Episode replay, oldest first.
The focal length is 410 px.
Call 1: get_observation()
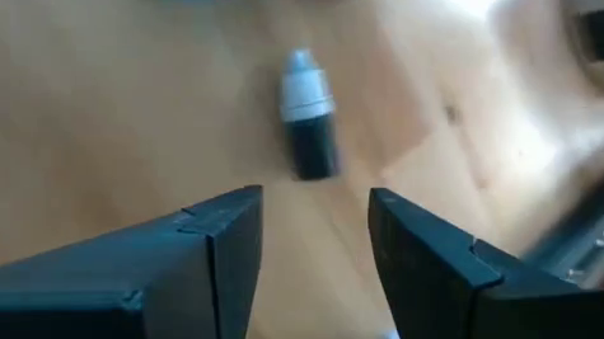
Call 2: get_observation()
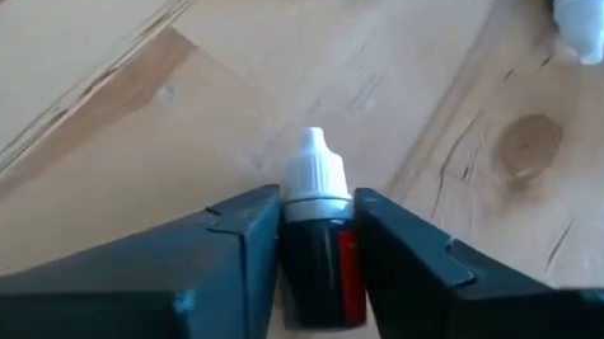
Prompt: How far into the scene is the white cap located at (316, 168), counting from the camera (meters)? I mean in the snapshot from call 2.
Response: 0.100

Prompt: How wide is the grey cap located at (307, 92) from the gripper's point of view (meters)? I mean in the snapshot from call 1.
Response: 0.019

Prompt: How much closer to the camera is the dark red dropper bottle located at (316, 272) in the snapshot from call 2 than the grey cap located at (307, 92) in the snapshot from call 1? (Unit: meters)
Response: 0.079

